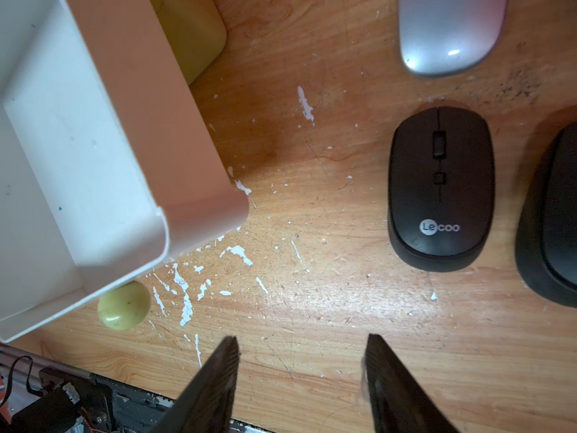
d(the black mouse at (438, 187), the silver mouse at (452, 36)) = 3.2 in
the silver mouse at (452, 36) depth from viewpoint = 5.2 in
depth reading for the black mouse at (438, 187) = 5.5 in
